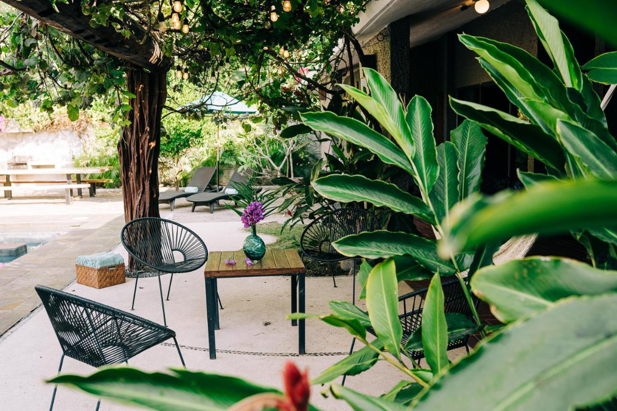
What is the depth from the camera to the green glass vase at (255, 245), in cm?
365.2
